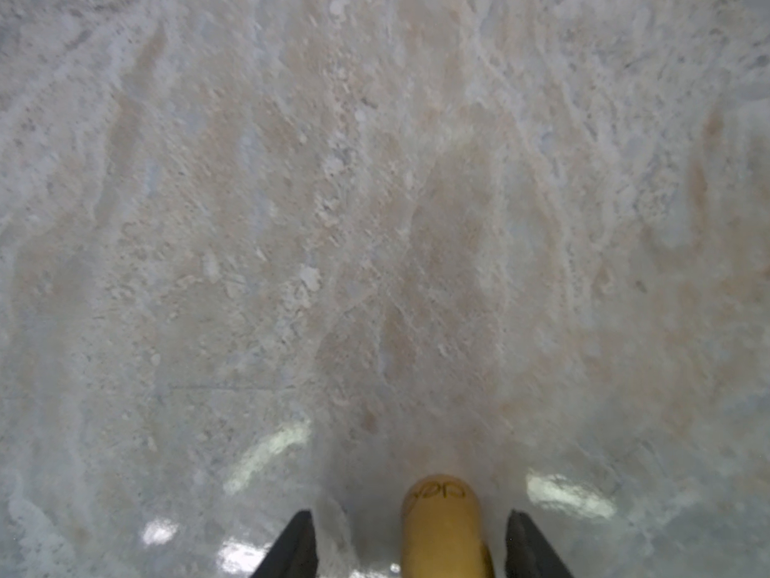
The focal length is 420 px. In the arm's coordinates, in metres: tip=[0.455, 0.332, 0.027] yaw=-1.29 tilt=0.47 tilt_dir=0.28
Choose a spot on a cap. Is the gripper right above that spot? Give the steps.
Cap: at (448, 568)
Going straight down, the gripper lands at: (419, 533)
Error right in the image ≈ 0.005 m
Error up in the image ≈ 0.006 m (measured parallel to the ground, though from here the point appears below the landing spot)
Image right, in the arm's axes = (cos(yaw), sin(yaw)) = (cos(-1.29), sin(-1.29)) = (0.277, -0.961)
Image up, in the arm's axes = (-sin(yaw), cos(yaw)) = (0.961, 0.277)
Move = error right × image right + error up × image up = 0.005 × (0.277, -0.961) + 0.006 × (0.961, 0.277) = (0.007, -0.003) m
New position = tip + move = (0.455, 0.332) + (0.007, -0.003) = (0.462, 0.329) m
Distance to move = √(0.007² + (-0.003)²) = 0.008 m
Lined up (within 0.02 m)? 0.008 < 0.02, so yes
